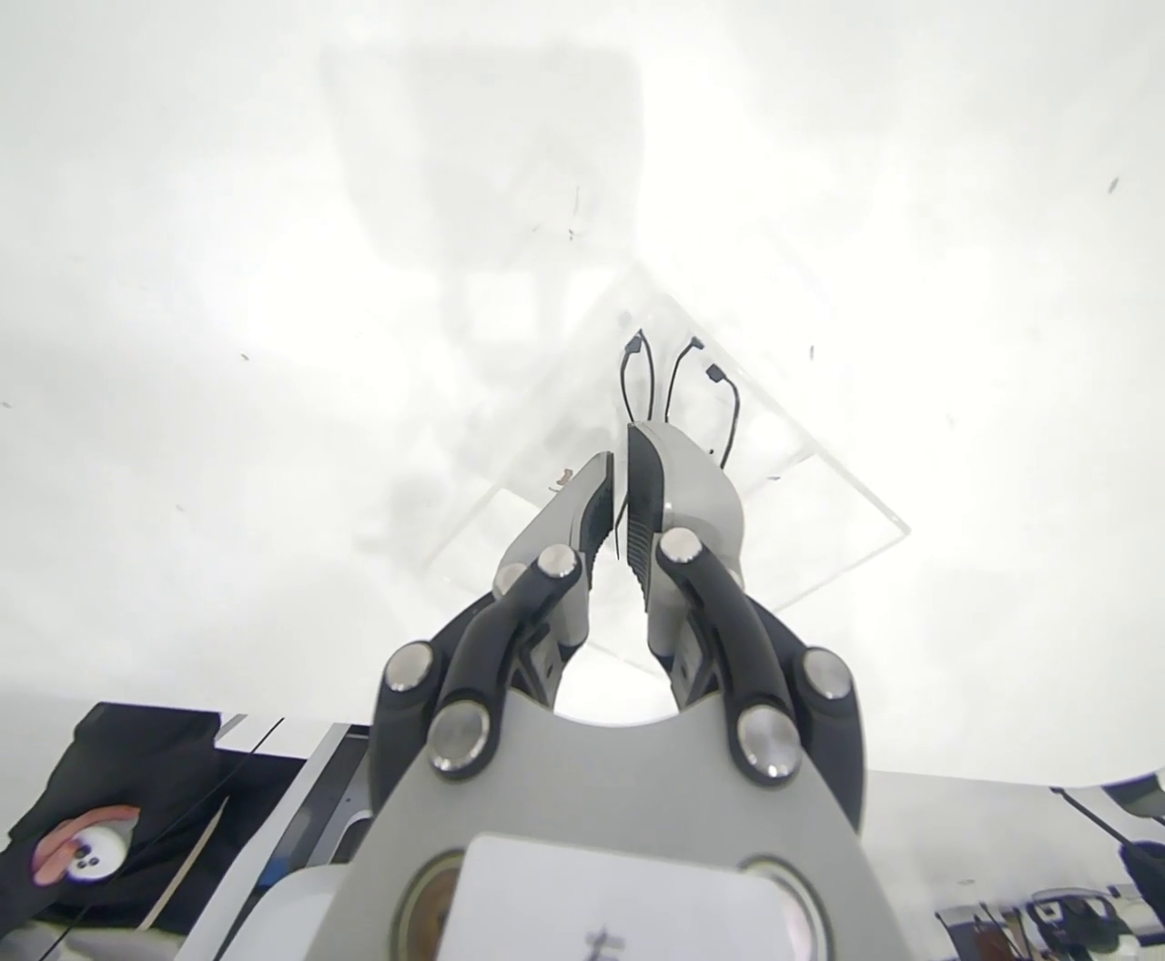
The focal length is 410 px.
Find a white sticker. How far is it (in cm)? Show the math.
Pixel: (528, 899)
Edges: (454, 897), (781, 897)
Size in the image = 781 - 454 = 327 px
Physical size ~ 3.4 cm
Distance from the camera = focal length * physical size / size in the image = 410 * 3.4 / 327 = 4.3 cm
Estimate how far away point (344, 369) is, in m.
0.119
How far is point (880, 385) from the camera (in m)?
0.128
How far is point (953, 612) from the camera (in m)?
0.195
